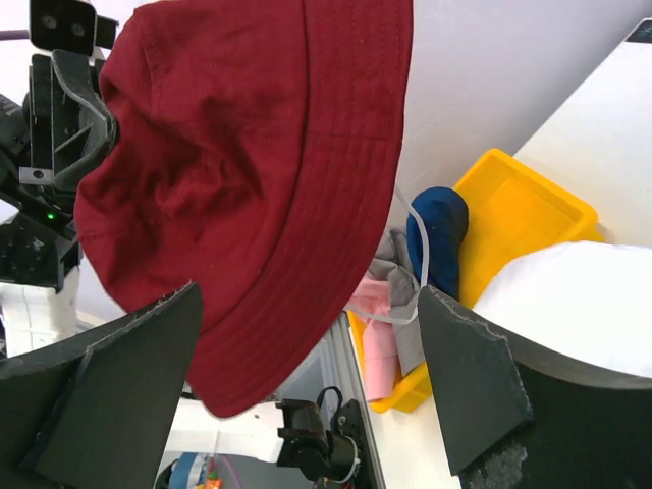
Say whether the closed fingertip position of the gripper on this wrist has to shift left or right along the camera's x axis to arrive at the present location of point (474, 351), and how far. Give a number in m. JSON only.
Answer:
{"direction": "right", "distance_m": 0.041}

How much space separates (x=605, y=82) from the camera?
0.58 metres

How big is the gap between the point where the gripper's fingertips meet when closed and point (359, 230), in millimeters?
88

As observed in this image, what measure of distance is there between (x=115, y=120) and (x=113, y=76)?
0.02m

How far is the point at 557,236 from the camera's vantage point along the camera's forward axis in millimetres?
511

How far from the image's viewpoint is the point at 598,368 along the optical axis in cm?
7.6

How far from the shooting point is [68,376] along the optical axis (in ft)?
0.24

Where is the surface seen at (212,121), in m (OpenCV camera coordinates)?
(-0.060, -0.068, 0.211)

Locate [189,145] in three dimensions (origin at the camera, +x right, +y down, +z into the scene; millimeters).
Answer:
(-78, -60, 226)

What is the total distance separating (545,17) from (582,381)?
28.41 inches

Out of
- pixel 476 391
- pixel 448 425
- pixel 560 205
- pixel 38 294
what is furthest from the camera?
pixel 560 205

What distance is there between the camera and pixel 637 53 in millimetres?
562

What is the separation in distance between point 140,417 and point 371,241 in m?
0.16

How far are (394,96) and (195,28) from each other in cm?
11.0

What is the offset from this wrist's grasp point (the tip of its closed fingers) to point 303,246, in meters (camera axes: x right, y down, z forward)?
(-0.007, -0.019, 0.077)

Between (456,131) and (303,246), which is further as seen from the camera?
(456,131)

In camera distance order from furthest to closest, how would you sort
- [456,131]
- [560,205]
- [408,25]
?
[456,131] > [560,205] > [408,25]

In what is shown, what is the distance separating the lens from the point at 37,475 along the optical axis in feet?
0.23

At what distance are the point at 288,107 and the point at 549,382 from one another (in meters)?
0.18

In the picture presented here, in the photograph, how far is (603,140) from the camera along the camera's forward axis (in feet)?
1.75

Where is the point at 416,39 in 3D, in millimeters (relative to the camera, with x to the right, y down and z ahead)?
(137, -323, 604)

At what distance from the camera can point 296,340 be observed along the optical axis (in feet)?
0.79

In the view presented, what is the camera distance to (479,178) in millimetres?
640

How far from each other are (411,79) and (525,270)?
0.47 metres

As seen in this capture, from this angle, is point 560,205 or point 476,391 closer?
point 476,391

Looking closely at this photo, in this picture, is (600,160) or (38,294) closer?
(38,294)

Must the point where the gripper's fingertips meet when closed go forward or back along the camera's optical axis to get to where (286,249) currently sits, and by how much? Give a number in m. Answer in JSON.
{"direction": "forward", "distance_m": 0.076}
